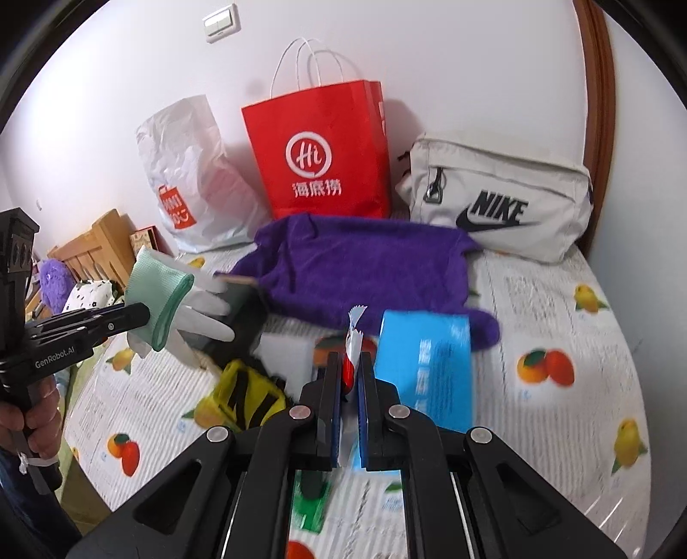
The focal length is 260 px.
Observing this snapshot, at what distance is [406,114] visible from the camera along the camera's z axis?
426mm

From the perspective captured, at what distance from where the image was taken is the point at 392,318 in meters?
0.254

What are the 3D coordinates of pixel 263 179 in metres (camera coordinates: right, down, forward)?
(-0.165, -0.220, 0.462)

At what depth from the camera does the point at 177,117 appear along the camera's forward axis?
30.8 cm

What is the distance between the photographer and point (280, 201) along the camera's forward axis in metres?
0.490

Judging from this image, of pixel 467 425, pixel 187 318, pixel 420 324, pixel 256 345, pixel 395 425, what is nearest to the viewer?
pixel 395 425

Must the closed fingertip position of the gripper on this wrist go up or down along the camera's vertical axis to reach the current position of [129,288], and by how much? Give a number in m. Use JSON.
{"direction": "up", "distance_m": 0.040}

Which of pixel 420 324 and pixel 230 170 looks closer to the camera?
pixel 420 324

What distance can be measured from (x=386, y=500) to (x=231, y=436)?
0.624 ft

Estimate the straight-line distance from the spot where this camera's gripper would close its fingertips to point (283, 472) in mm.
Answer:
82

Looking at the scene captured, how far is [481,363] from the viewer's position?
25.8 centimetres

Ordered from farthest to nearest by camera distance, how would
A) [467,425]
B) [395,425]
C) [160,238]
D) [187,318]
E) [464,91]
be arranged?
[160,238]
[464,91]
[187,318]
[467,425]
[395,425]

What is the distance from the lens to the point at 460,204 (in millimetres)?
374

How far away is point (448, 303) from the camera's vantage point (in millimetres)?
296

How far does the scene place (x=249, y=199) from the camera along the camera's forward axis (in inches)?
19.10

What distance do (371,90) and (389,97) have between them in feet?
0.342

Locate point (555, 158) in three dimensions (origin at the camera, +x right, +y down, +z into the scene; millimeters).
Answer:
(345, -223, 296)

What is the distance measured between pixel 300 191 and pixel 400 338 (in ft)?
1.147

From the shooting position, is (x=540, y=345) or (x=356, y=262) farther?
(x=356, y=262)

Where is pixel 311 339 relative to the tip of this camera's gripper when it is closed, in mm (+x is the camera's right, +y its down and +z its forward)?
(-47, 21, 191)

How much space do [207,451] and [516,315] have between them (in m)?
0.351

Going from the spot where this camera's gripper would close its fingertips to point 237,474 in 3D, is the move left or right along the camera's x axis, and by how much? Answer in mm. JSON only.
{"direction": "left", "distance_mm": 32}

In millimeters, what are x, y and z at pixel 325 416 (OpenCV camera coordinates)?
(-7, 37, 73)

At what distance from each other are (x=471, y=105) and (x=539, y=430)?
543 mm

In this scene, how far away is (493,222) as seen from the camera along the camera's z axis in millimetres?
359

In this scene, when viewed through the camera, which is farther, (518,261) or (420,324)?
(518,261)

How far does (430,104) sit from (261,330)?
504 millimetres
